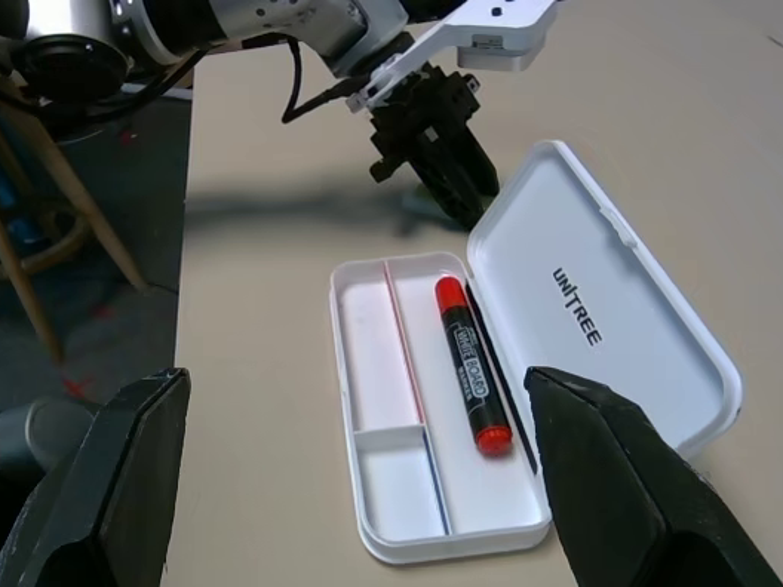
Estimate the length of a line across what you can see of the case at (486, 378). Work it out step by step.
Actual size ≈ 15.9 cm
Opposite edges: (349, 463), (663, 270)
Size in the image = √((663 − 349)² + (463 − 270)²) = 369 px
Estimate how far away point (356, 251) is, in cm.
40.1
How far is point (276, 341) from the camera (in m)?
0.350
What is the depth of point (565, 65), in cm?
56.8
